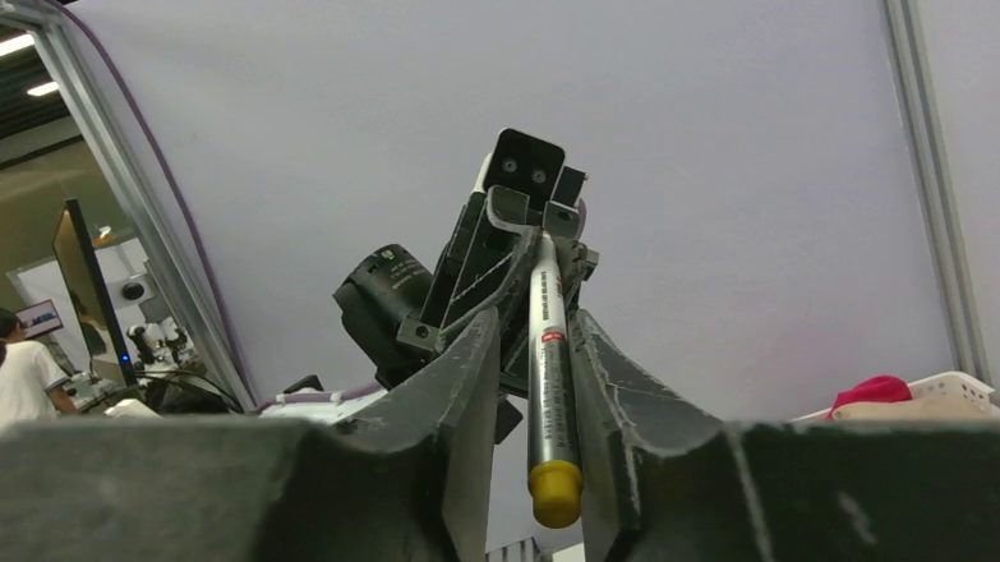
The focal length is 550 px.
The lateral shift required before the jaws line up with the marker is 5 mm right.
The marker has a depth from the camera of 101 mm.
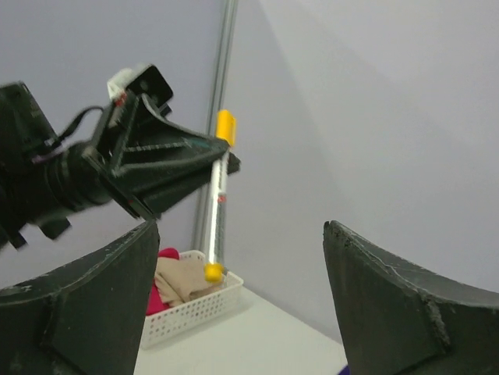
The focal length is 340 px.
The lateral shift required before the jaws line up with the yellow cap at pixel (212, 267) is 15 mm left.
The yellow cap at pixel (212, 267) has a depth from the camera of 178 mm.
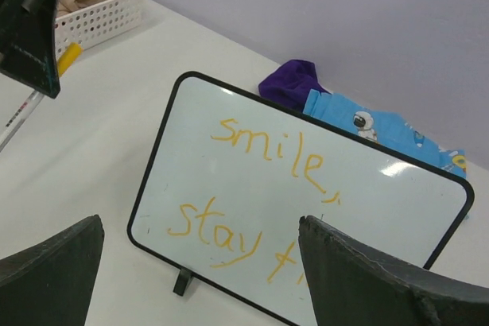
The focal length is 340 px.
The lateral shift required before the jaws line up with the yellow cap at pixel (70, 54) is 127 mm left.
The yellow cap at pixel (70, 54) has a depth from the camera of 330 mm.
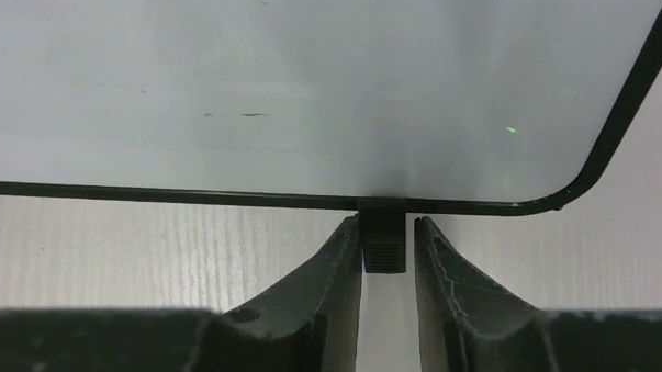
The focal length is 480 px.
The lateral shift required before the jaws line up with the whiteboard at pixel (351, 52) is 7 mm left.
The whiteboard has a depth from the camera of 96 mm.
